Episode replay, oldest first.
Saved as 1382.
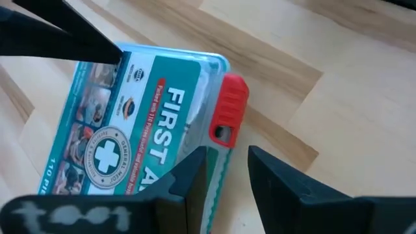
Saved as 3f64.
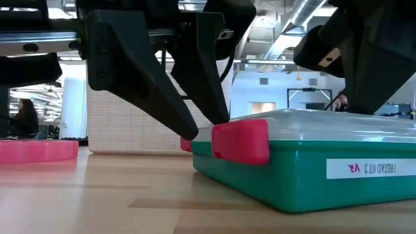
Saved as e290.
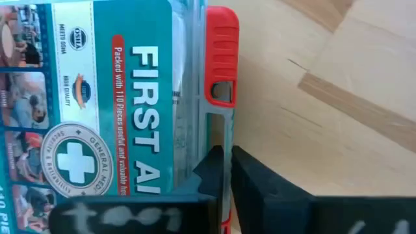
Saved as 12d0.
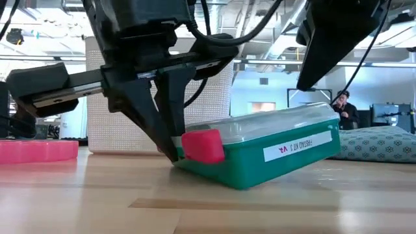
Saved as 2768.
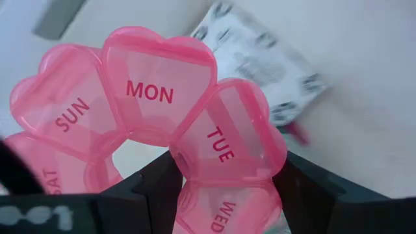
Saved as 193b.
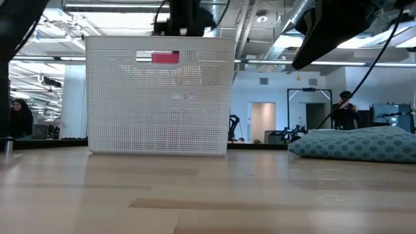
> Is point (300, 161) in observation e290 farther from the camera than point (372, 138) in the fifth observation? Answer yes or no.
no
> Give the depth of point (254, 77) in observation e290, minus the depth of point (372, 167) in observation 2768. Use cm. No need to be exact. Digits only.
-16
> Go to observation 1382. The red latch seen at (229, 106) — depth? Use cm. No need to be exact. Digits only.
11
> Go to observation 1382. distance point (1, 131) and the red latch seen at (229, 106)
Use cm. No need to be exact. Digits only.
30
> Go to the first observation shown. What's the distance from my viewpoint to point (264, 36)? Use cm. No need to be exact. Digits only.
15
